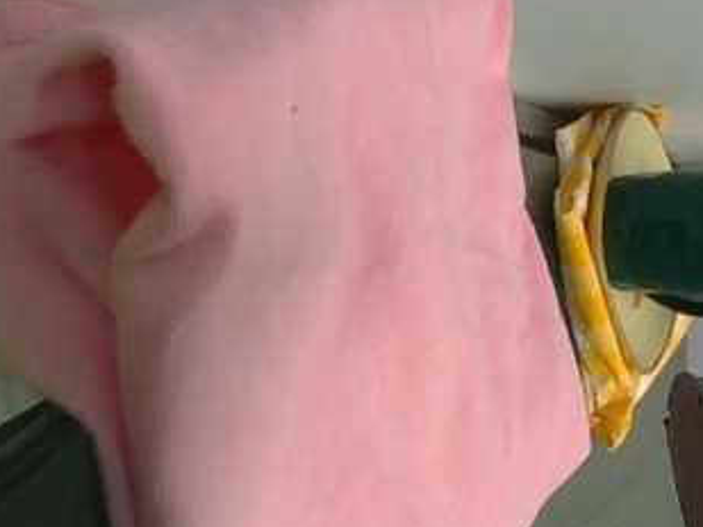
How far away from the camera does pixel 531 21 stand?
0.405 m

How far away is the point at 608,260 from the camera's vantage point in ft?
1.956

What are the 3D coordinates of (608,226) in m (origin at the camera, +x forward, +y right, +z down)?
(0.590, 0.173, -0.025)

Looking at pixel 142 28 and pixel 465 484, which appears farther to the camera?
pixel 465 484

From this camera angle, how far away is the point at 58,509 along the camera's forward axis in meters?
0.106

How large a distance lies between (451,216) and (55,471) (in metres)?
0.156

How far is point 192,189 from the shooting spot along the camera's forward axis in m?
0.140

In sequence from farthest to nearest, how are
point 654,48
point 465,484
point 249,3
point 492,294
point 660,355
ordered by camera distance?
point 660,355 > point 654,48 > point 492,294 > point 465,484 > point 249,3

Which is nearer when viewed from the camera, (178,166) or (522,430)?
(178,166)

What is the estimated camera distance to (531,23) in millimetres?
409

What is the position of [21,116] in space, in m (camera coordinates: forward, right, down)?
(0.140, -0.050, -0.022)

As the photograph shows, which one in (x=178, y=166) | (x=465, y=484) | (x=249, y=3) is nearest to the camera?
(x=178, y=166)

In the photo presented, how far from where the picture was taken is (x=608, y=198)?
59.3 cm

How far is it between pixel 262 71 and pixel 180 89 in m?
0.024

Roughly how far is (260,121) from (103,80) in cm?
2.8

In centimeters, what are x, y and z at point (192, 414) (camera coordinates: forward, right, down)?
(14.5, -2.5, 2.4)

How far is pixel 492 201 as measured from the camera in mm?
272

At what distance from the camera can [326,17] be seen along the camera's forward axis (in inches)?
7.23

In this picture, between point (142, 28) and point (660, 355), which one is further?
point (660, 355)

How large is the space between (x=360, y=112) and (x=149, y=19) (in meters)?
0.063

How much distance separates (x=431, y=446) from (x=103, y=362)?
11.0 centimetres

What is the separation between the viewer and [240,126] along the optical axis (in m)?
0.152

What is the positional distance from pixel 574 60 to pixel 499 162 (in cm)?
23.0
